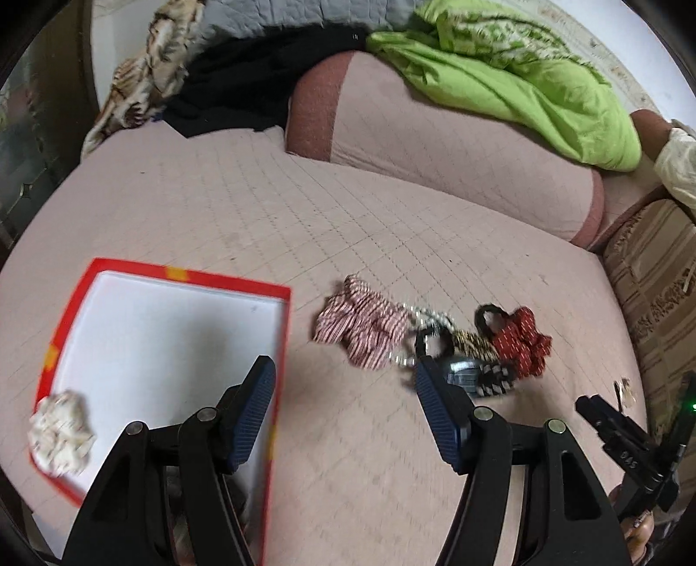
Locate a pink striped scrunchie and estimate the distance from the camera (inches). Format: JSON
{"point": [363, 327], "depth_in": 10}
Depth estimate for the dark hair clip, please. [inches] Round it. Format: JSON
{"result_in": 9}
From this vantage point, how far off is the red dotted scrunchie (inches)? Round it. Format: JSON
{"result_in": 10}
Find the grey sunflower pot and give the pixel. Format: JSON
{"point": null}
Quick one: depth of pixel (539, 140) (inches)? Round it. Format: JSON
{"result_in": 15}
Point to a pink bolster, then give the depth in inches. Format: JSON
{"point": [457, 144], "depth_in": 16}
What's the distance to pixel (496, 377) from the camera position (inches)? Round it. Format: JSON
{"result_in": 9}
